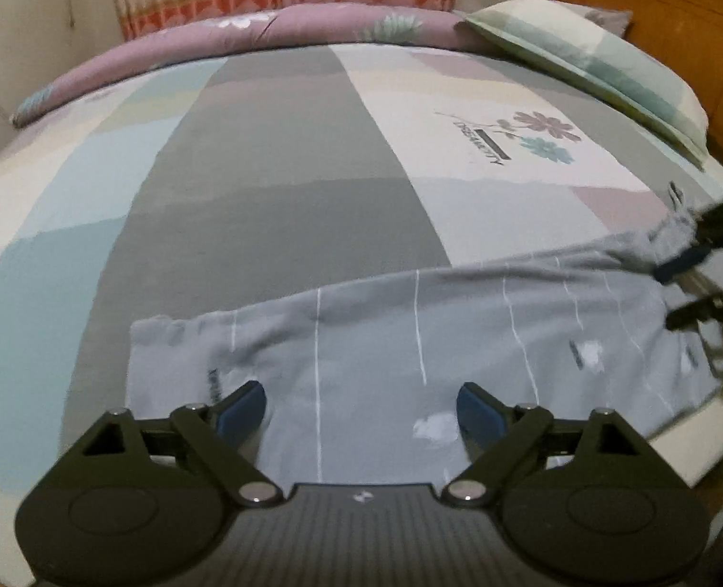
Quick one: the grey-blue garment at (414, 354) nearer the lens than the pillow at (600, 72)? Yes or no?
yes
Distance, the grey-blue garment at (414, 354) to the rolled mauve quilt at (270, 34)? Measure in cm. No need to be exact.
approx. 86 cm
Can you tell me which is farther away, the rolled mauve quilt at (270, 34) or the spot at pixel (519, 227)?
the rolled mauve quilt at (270, 34)
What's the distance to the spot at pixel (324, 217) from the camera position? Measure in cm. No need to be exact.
approx. 25 cm
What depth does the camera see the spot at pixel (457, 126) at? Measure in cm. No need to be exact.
approx. 37 cm
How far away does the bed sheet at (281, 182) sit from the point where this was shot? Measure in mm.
approx. 275 mm
